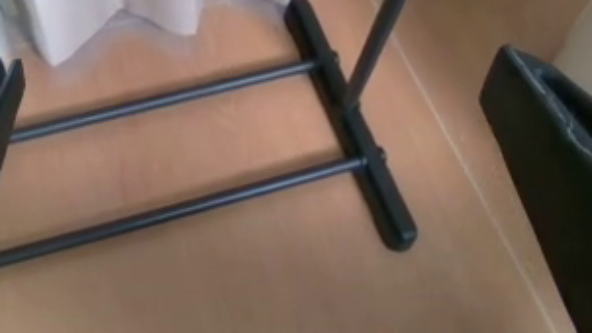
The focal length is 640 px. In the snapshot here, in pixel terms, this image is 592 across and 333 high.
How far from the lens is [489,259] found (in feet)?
2.862

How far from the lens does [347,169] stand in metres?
0.879

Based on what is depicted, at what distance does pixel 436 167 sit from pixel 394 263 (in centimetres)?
15.4

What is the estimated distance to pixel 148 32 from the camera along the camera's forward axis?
3.068ft

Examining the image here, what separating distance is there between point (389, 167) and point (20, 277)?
50.0 centimetres

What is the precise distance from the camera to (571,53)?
2.973 ft

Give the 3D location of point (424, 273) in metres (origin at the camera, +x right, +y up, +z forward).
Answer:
(0.156, -0.131, 0.850)

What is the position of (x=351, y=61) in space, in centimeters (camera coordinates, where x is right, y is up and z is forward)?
(8.1, 15.9, 97.2)

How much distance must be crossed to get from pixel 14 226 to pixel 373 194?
461mm

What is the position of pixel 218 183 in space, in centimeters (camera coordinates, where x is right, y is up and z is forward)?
(-10.5, -2.1, 85.5)

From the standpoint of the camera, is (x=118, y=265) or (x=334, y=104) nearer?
(x=118, y=265)

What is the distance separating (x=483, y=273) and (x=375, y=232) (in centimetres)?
14.1

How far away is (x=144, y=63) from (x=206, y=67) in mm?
92

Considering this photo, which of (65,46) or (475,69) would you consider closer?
(65,46)

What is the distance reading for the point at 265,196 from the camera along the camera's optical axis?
2.815ft

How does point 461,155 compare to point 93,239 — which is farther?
point 461,155

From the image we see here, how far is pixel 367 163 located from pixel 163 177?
269 millimetres

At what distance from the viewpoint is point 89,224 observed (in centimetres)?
80.1

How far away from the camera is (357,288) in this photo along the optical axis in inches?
32.60

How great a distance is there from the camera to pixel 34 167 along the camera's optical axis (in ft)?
2.684

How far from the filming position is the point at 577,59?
0.879m
